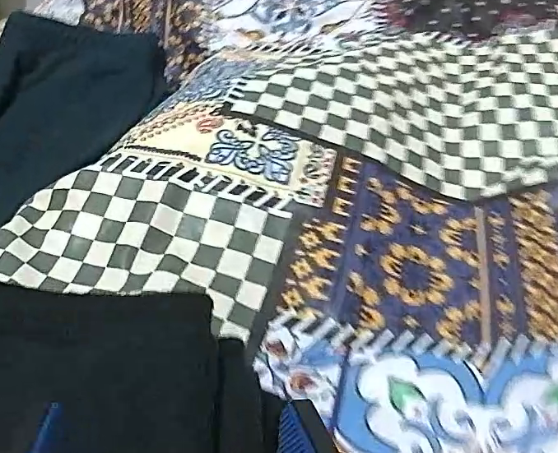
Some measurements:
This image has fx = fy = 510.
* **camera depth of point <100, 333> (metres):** 0.173
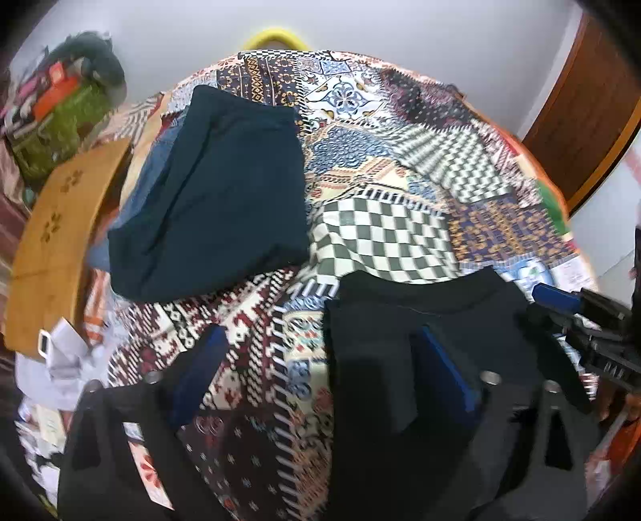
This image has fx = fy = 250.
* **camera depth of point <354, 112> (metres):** 0.437
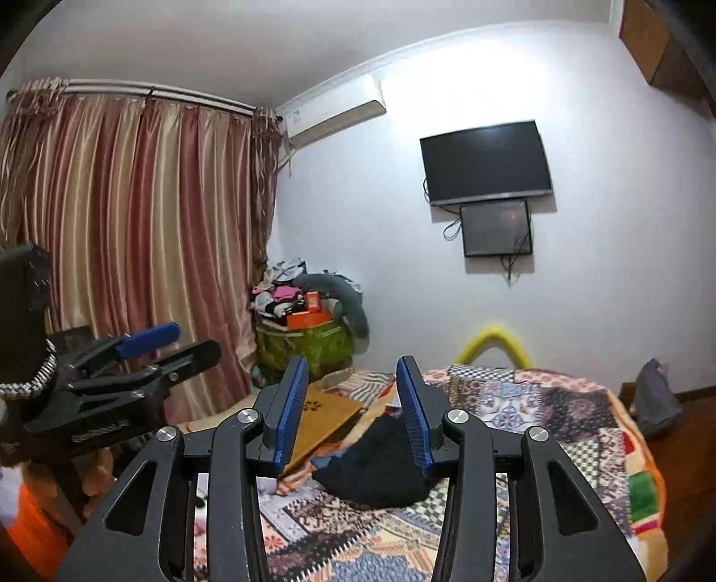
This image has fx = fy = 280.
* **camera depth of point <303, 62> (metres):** 1.406
